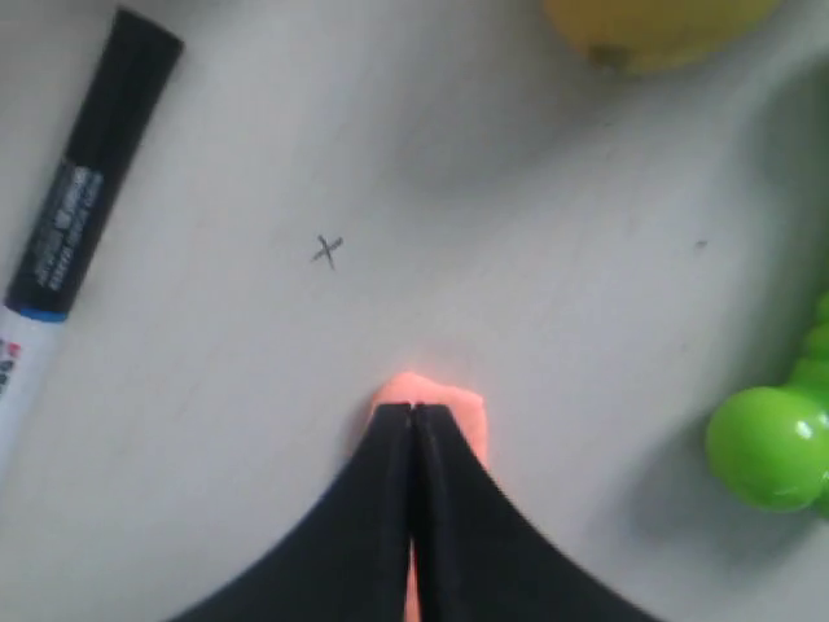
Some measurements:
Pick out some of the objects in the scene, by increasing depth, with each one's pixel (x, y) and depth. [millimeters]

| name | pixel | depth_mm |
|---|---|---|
| yellow fruit | [632, 36] | 135 |
| green plastic toy | [770, 446] | 165 |
| pink eraser | [466, 407] | 177 |

